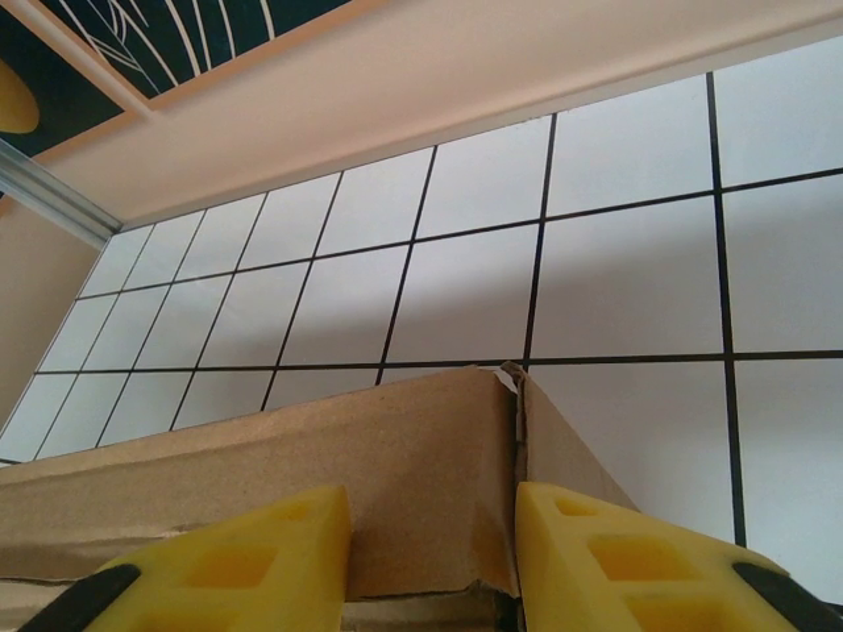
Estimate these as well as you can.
Operator: To line the hand up with the box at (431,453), how far left or right, and how far up or down in inches?
Robot: Move the gripper 0.0 inches left and 0.2 inches up.
Operator: How far ahead of the fingertips is the box, measured along the gripper's pointing direction in inches?
Robot: 0.4 inches.
